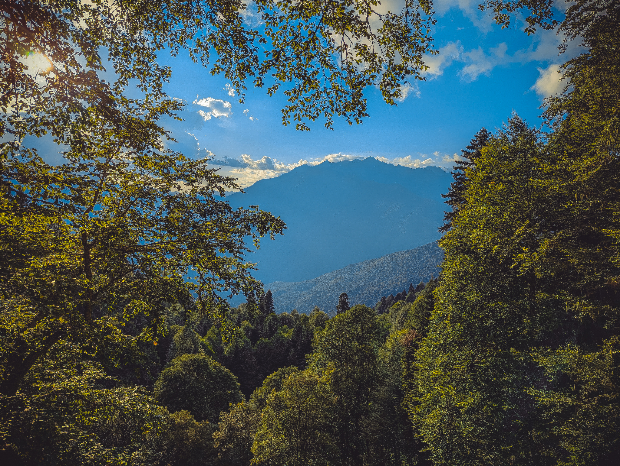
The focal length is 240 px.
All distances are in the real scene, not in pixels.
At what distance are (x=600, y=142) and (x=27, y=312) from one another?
16307 mm

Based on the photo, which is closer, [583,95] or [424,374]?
[583,95]

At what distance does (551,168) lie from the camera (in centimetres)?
985

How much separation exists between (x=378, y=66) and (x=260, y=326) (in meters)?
64.1

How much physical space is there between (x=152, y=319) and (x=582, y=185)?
1440cm

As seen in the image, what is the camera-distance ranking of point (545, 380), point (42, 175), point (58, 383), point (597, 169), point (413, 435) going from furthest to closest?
point (413, 435) > point (545, 380) > point (597, 169) > point (58, 383) > point (42, 175)

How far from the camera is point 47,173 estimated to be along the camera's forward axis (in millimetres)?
3547

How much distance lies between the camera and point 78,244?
492 cm

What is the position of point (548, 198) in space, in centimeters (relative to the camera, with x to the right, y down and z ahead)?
(1074, -156, 1101)

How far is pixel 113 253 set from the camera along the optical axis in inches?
158

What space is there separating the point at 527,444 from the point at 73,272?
16.4m

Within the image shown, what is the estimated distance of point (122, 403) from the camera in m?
5.44

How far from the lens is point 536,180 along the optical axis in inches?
426

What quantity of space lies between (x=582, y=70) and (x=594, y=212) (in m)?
5.93

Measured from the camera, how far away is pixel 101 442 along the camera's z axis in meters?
16.1

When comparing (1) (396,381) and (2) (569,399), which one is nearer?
(2) (569,399)

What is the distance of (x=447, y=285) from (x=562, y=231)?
5.75m

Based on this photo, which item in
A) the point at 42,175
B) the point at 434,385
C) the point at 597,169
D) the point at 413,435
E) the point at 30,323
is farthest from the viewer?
the point at 413,435

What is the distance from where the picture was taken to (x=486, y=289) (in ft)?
39.7

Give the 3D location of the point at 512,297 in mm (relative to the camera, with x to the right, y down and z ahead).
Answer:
(9478, 3041, 11461)

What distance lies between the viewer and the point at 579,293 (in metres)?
10.7

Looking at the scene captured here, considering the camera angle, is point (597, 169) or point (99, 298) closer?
point (99, 298)

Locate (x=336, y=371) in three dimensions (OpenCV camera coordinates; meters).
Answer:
(2.18, 11.40, 20.09)
